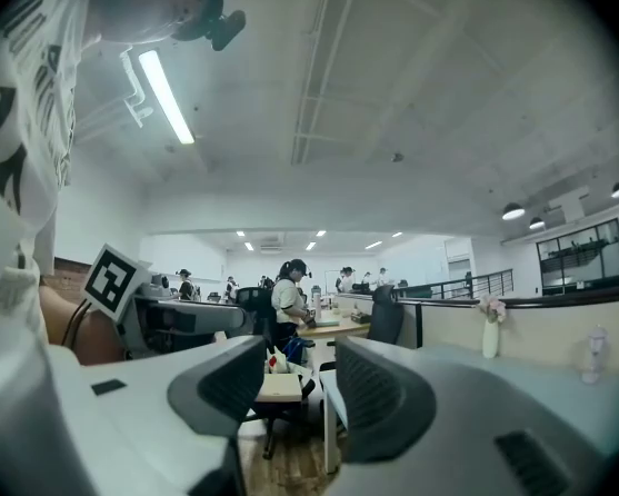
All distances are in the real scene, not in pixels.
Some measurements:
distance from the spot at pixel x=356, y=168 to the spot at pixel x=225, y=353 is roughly 3.53 m
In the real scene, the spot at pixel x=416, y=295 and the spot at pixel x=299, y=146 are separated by 3.63 m, point to point.
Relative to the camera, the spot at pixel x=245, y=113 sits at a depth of 1.86 m.
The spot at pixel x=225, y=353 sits 0.07 m from the camera.
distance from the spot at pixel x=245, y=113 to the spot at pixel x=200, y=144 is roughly 0.93 m
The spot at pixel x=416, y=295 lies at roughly 3.15 m from the camera.
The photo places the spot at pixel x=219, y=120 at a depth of 1.86 m.
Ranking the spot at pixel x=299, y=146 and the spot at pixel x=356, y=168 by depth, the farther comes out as the spot at pixel x=356, y=168.
